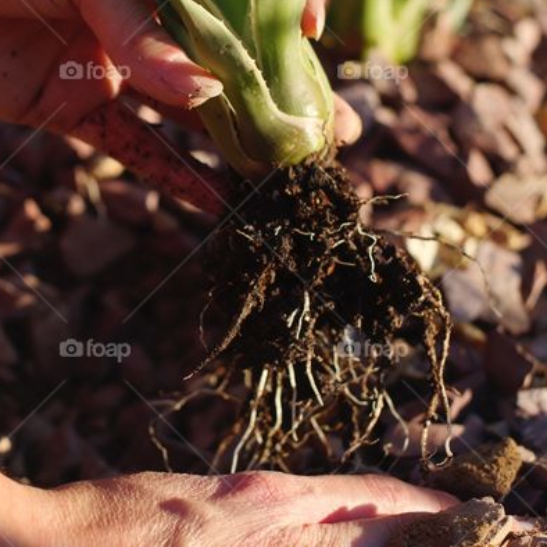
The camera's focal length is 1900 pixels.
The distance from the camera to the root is 0.652 metres.
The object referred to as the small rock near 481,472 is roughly 0.031 metres long.
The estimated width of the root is 0.079 metres.
